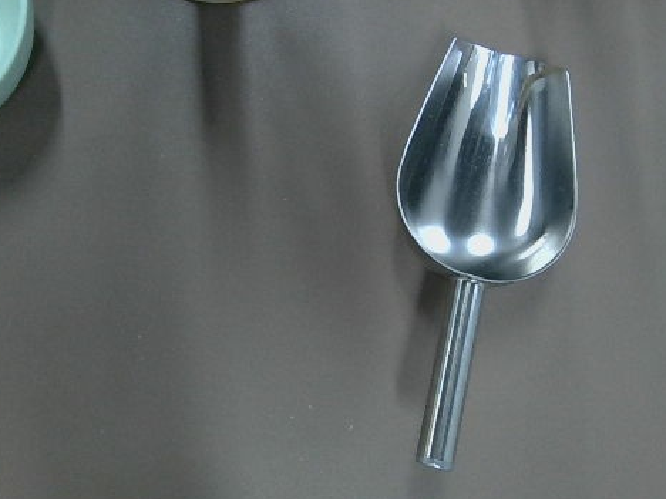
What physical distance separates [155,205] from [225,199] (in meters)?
0.04

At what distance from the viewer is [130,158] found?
370 mm

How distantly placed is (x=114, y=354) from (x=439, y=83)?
231mm

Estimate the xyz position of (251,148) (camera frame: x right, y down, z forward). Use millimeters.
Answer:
(-46, -57, 375)

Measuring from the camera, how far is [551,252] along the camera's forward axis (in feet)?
1.10

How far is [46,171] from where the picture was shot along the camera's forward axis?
1.200 feet

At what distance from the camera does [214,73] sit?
0.38 meters

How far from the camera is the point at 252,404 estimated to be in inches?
14.19

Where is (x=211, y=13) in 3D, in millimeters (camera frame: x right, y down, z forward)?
(-70, -135, 381)

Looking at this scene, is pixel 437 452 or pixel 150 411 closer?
pixel 437 452

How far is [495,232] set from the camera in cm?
35.2

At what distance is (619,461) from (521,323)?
0.10m

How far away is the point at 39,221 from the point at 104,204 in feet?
0.12

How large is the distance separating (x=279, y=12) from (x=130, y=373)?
0.22 meters

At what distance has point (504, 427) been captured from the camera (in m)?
0.37

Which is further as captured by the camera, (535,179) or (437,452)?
(535,179)

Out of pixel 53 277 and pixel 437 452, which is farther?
pixel 53 277

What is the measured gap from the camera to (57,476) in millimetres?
349

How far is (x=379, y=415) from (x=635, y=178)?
0.677ft

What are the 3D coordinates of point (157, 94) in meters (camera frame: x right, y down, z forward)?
(-0.099, -0.087, 0.374)

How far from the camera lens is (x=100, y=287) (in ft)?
1.19

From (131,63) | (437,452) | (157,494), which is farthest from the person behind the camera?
(131,63)

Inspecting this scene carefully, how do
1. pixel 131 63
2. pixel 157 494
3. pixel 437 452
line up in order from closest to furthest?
pixel 437 452 < pixel 157 494 < pixel 131 63
